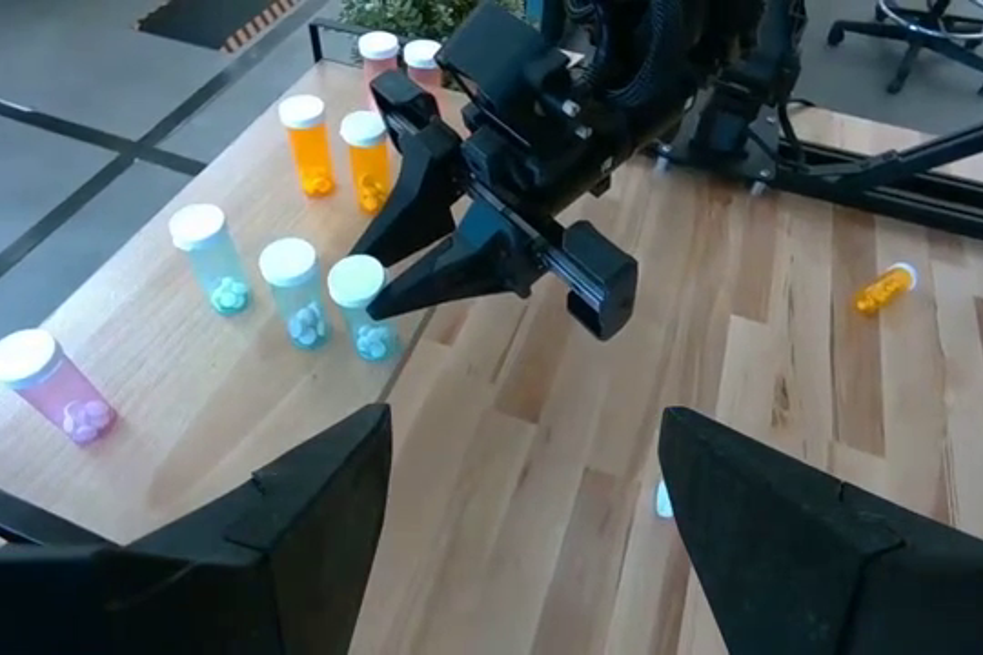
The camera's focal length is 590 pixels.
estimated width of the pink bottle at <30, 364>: 2.5 cm
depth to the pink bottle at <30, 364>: 24.1 cm
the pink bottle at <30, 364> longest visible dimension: 6.4 cm
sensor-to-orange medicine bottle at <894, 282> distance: 54.0 cm
